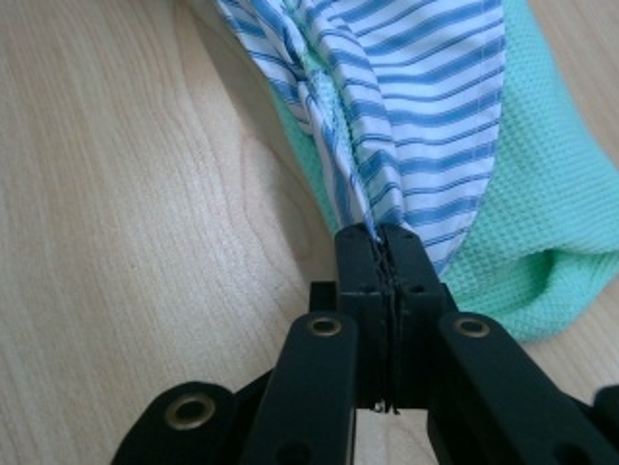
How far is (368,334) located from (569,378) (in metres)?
0.10

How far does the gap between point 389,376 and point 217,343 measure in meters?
0.05

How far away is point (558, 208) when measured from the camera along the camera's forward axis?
0.13 m

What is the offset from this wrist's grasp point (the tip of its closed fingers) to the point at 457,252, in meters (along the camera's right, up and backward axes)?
(0.024, 0.001, -0.001)

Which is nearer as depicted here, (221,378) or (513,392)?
(513,392)

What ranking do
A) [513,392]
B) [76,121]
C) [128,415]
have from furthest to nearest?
[76,121], [128,415], [513,392]

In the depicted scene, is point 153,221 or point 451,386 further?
point 153,221

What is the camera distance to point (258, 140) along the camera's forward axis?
0.14 meters

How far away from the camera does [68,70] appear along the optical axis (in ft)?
0.42

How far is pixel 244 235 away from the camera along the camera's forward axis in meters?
0.13

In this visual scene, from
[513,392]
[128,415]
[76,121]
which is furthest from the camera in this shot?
[76,121]

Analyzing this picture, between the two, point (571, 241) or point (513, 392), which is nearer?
point (513, 392)

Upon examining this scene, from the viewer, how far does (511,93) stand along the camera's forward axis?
0.405ft

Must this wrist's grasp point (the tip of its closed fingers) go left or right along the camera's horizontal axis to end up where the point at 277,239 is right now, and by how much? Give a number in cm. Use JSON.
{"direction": "left", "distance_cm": 2.6}

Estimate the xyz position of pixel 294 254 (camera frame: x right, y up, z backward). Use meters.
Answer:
(-0.004, -0.007, -0.128)

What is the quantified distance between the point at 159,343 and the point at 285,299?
0.115ft

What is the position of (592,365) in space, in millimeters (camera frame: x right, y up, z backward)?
(101, -47, -143)

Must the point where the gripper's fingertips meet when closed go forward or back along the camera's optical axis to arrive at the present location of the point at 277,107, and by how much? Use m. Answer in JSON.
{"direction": "forward", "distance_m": 0.029}

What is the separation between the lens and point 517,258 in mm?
129

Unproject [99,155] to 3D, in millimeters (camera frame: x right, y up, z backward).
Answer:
(-59, 22, -123)

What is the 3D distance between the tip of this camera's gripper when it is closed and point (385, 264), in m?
0.02

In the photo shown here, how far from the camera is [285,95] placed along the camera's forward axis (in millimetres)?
116

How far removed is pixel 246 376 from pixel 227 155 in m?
0.07

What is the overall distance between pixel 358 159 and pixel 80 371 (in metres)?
0.09

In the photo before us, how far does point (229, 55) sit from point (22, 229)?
84mm

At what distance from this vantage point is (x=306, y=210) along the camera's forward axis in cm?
13.4

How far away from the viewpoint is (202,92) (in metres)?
0.14
